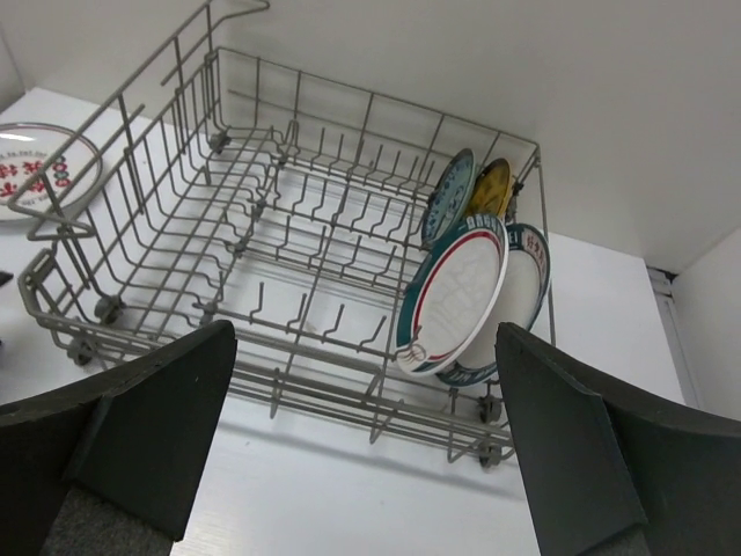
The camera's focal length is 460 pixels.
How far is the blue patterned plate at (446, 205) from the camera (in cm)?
65.9
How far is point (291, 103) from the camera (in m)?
0.695
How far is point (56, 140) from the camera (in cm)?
66.8
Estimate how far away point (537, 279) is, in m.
0.465
